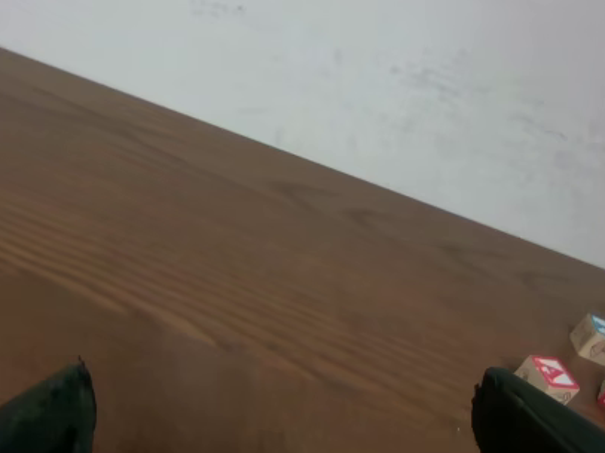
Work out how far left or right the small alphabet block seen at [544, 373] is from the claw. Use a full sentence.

Compared with the fingertips, the small alphabet block seen at [544, 373] sits off to the side by 0.191m right.

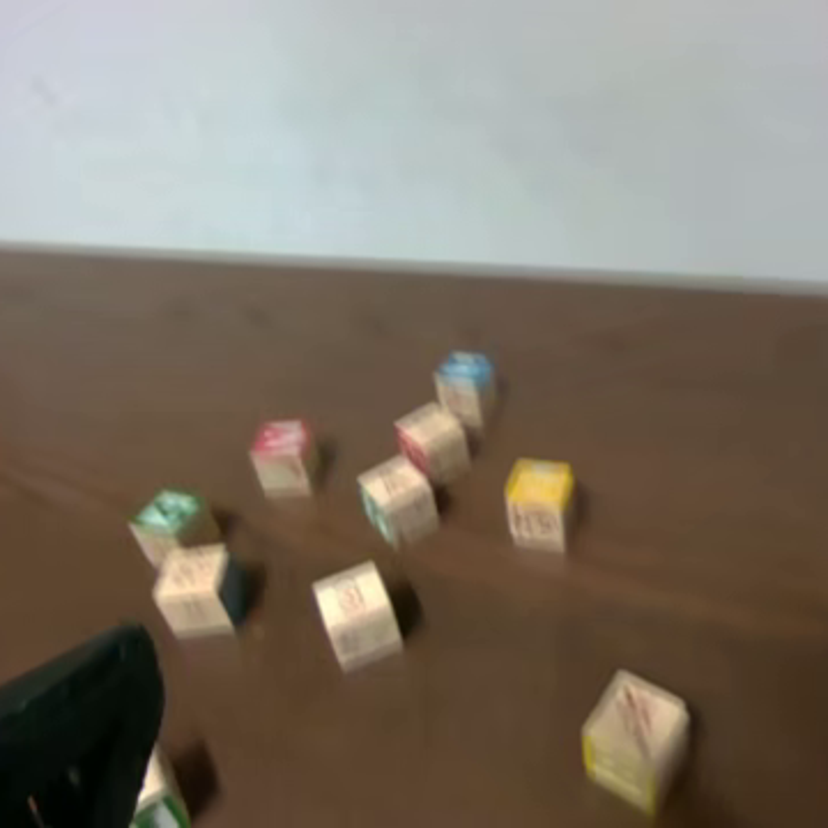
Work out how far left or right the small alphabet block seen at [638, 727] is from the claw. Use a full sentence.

Compared with the fingertips, the small alphabet block seen at [638, 727] sits off to the side by 0.045m right.

